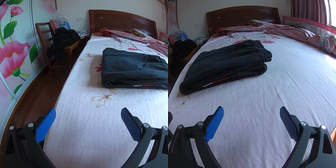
Depth of the spot at pixel column 131, row 26 from the viewer?
1212 mm or so.

Report the depth value at the white flowered bedsheet at pixel column 88, row 129.
The camera is 135 mm from the white flowered bedsheet at pixel column 88, row 129.

How far is the spot at pixel column 75, row 138 from where the picture was taken?
Its depth is about 122 mm.

camera to the spot at pixel column 115, row 53 distance pls
It's about 304 mm away.

If I'm looking through this camera, how far away is the spot at pixel column 108, row 21?
The depth is 1273 mm.

how far away is the spot at pixel column 29, row 48 from the camera in this shot
It's roughly 895 mm from the lens.

What's the depth to the spot at pixel column 67, row 84?
I'd say 243 mm.

